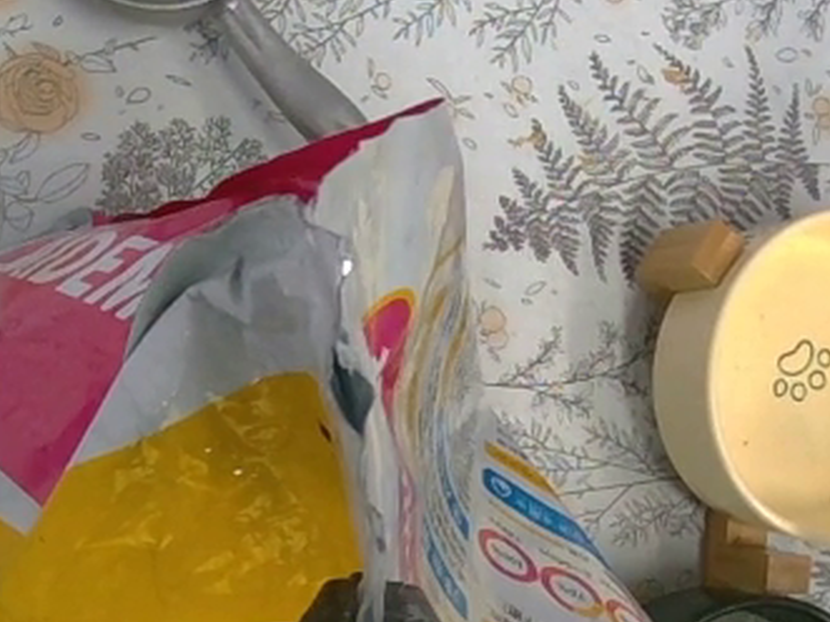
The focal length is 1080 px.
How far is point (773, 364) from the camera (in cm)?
42.7
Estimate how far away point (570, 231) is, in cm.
42.6
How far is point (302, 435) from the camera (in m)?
0.15
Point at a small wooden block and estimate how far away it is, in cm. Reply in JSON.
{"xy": [690, 257], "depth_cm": 39.6}
